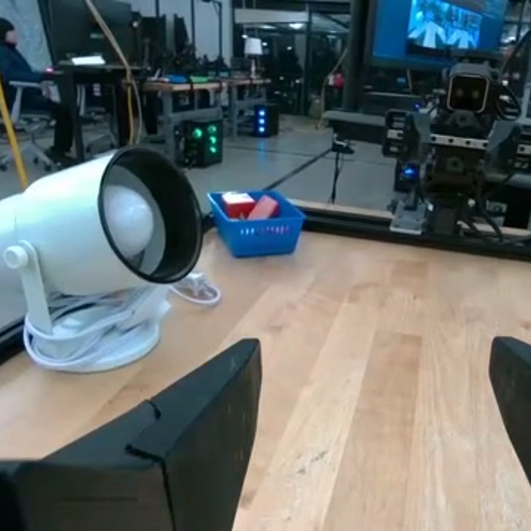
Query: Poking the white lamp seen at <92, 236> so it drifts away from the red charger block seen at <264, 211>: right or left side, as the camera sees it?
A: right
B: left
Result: A
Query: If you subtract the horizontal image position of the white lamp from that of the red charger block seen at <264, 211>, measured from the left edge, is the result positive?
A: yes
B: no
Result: A
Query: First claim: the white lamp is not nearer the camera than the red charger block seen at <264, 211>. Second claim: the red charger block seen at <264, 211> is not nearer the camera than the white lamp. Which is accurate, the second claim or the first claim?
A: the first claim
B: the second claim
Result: B
